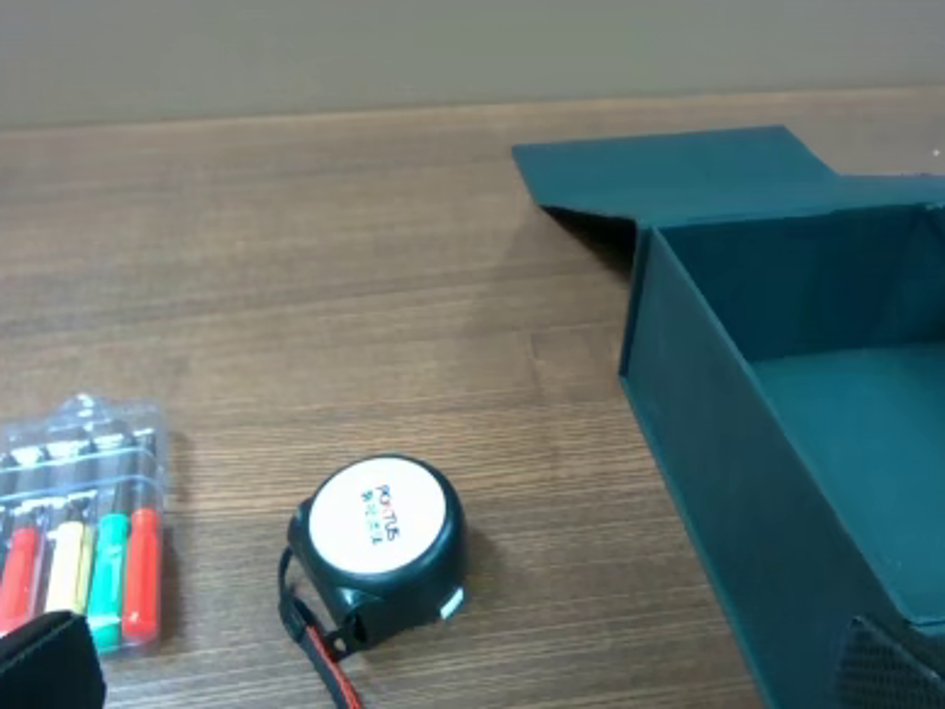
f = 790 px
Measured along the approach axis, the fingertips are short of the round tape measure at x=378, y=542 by 13 cm.
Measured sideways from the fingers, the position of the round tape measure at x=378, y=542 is 3 cm left.
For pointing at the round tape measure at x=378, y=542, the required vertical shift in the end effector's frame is down.
